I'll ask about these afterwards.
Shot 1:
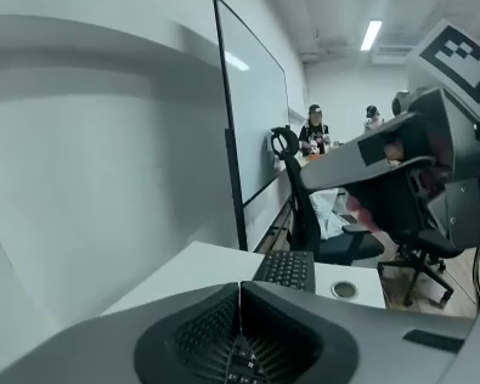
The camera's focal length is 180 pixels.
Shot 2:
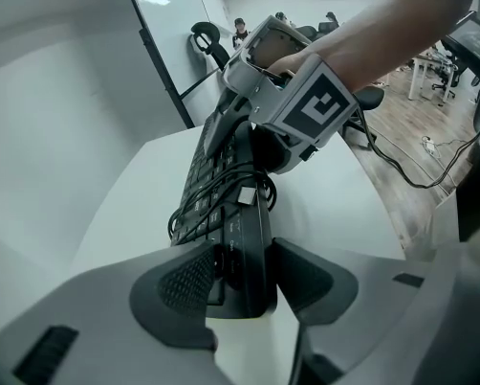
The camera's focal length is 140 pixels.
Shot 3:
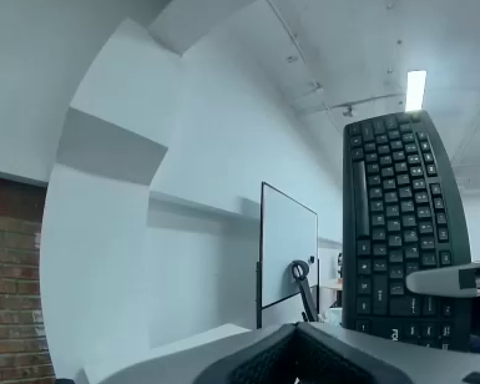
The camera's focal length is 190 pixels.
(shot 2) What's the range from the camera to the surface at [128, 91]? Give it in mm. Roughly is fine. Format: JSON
{"answer_mm": 526}
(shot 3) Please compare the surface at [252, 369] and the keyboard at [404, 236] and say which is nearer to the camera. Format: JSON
{"answer": "surface at [252, 369]"}
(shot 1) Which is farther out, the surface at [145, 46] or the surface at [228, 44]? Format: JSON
{"answer": "surface at [228, 44]"}
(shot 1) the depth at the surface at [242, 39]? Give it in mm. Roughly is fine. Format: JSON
{"answer_mm": 747}
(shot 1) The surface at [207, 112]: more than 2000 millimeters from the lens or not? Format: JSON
{"answer": false}
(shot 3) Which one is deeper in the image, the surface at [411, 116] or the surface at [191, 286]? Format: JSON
{"answer": "surface at [191, 286]"}
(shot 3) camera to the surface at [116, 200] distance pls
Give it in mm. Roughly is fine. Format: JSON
{"answer_mm": 602}
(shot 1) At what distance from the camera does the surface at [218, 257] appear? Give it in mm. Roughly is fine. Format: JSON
{"answer_mm": 569}
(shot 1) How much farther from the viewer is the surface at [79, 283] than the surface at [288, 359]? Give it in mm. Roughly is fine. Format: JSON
{"answer_mm": 358}
